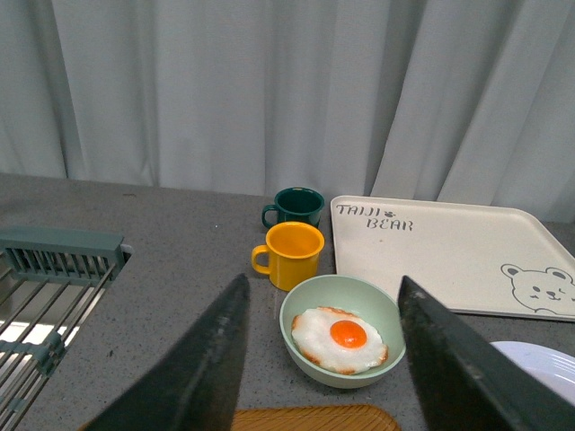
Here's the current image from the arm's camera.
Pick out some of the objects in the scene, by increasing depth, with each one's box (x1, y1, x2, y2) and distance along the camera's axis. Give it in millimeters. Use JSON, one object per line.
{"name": "white plate", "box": [491, 341, 575, 406], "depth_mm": 377}
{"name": "fried egg", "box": [292, 307, 388, 374], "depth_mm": 386}
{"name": "green bowl", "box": [279, 275, 406, 389], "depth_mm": 418}
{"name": "yellow mug", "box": [252, 222, 324, 291], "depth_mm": 504}
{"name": "metal dish rack", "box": [0, 226, 129, 430], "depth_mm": 562}
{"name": "cream tray", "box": [331, 196, 575, 321], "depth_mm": 565}
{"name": "dark green mug", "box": [261, 188, 324, 228], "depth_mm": 583}

